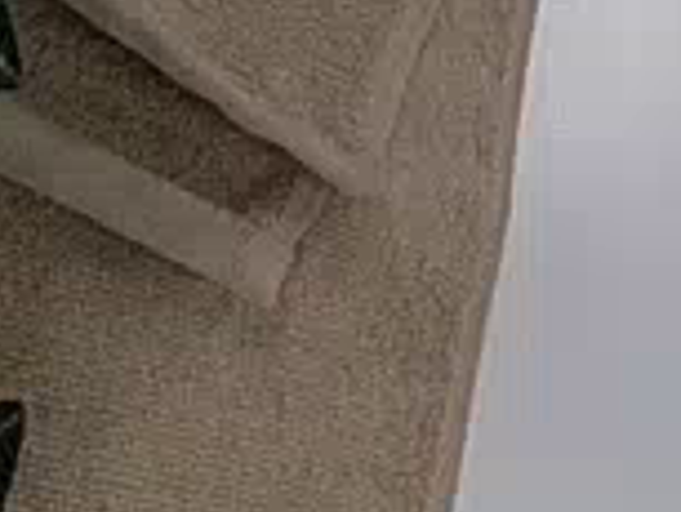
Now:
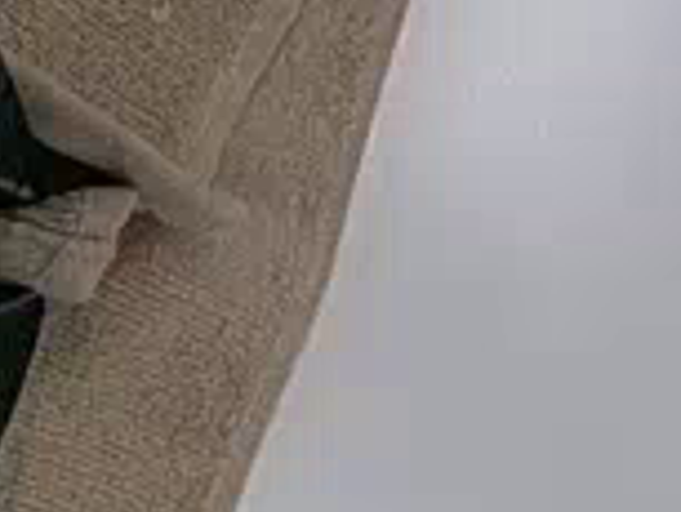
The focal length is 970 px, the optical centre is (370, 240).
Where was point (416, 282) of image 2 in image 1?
[617, 227]
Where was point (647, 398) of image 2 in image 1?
out of view
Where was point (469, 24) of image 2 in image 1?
out of view
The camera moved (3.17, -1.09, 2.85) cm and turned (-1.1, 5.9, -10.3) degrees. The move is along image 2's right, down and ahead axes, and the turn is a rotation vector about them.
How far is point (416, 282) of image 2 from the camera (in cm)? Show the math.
Same point in image 1: (617, 227)
Lens distortion: small
Corrected for the turn = (617, 227) rotated by (1.1, -5.9, 10.3) degrees = (514, 244)
Disparity in x = 514 - 416 = 98 px
Pixels from centre = 514 - 370 = 144 px
Depth = (focal length * move right - pixels from centre * move ahead) / disparity = (970 * 3.17 - 144 * 2.85) / 98 = (3074.9 - 410.4) / 98 = 2664.5 / 98 = 27.2 cm
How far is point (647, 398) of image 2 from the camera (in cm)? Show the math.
Same point in image 1: out of view, so can't triangulate
Estimated depth ≈ 31.5 cm
